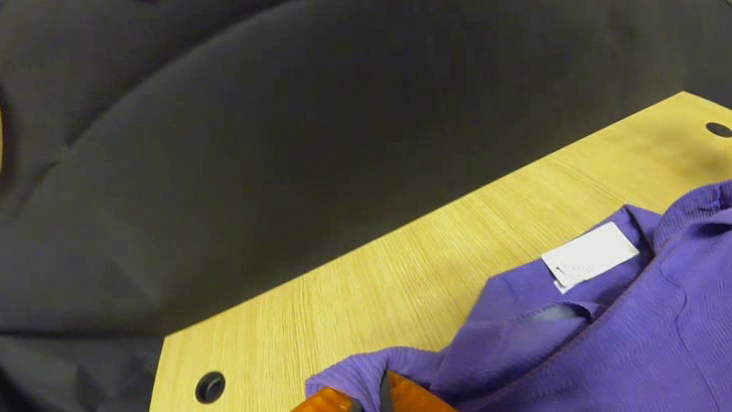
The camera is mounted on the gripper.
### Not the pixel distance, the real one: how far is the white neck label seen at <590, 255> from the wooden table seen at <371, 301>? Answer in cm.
24.9 centimetres.

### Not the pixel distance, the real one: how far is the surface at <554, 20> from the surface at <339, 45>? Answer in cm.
23.6 centimetres.

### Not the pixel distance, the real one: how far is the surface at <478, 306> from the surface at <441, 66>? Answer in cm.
24.8 centimetres.

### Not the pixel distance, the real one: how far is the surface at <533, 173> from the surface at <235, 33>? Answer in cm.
39.2 centimetres.

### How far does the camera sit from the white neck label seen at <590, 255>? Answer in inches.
10.4 inches.

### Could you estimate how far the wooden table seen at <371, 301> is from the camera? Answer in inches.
13.9 inches.

